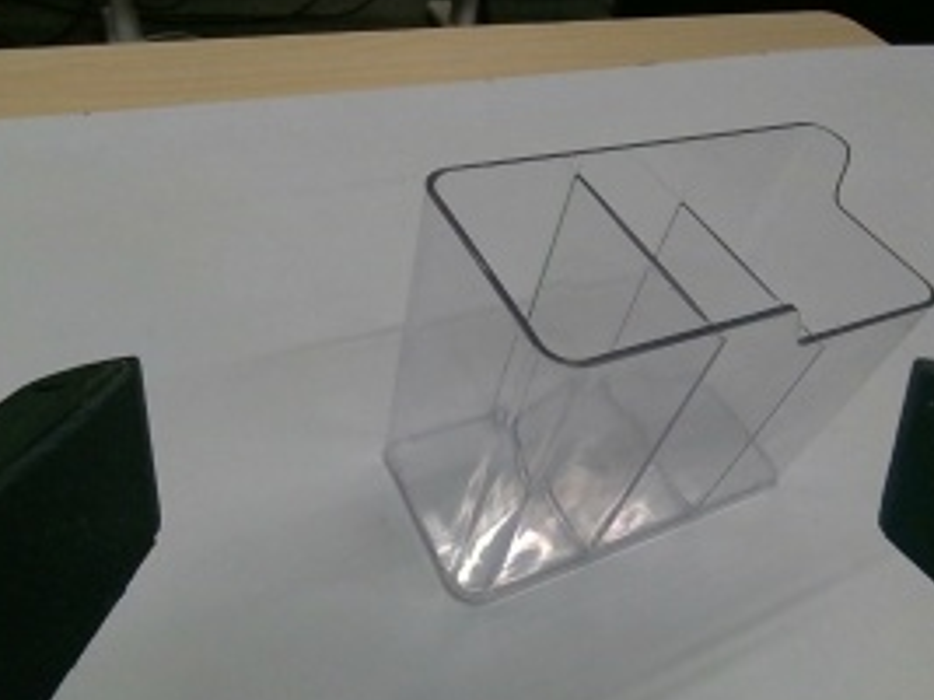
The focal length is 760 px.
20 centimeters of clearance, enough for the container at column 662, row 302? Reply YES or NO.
YES.
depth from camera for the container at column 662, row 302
It's roughly 0.171 meters from the lens.
